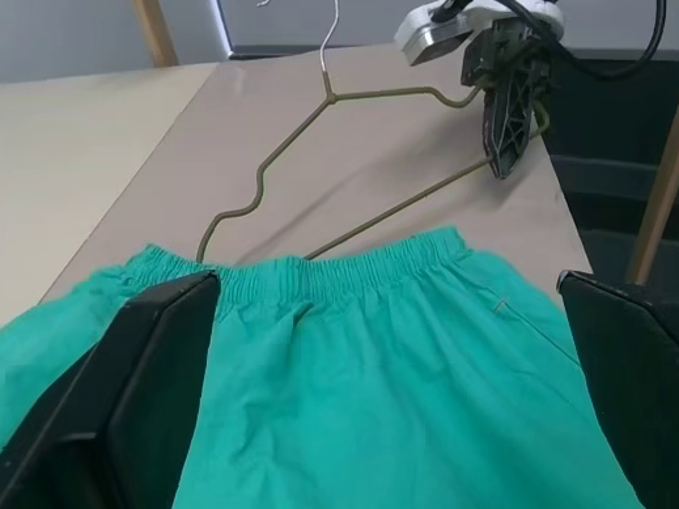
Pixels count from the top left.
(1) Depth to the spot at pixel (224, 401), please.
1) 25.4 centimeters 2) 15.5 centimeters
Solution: 1
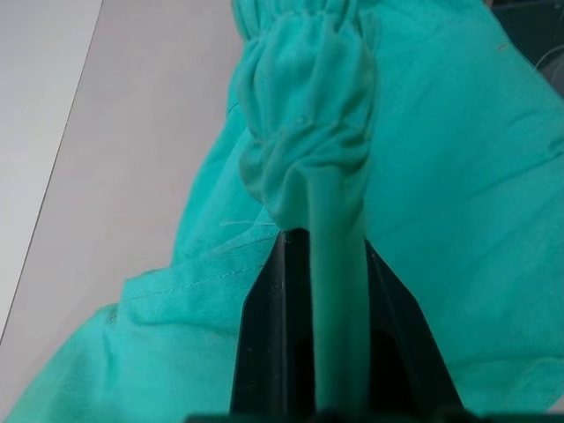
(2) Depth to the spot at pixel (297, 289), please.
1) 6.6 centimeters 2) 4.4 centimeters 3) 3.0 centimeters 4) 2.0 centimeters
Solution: 1
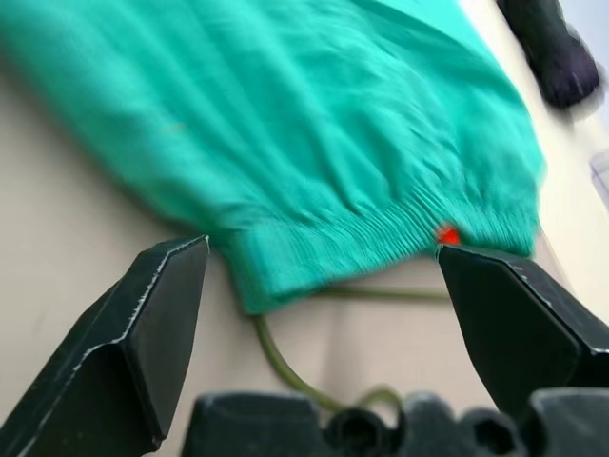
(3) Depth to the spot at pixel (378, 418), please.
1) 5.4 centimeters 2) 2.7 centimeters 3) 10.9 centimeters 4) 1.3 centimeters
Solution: 1
